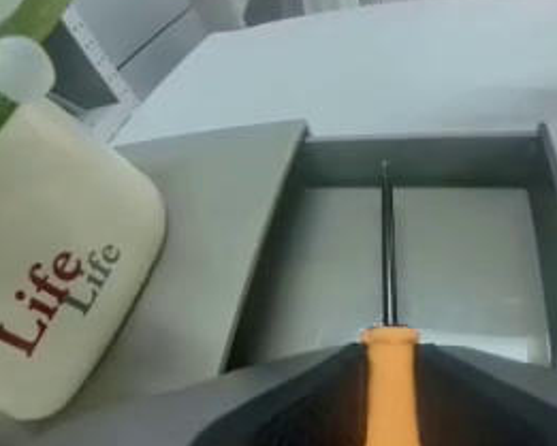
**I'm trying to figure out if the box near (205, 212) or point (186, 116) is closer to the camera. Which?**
The box near (205, 212).

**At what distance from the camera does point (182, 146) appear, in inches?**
Around 7.6 in.

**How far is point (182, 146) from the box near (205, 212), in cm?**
Around 6.5 cm.

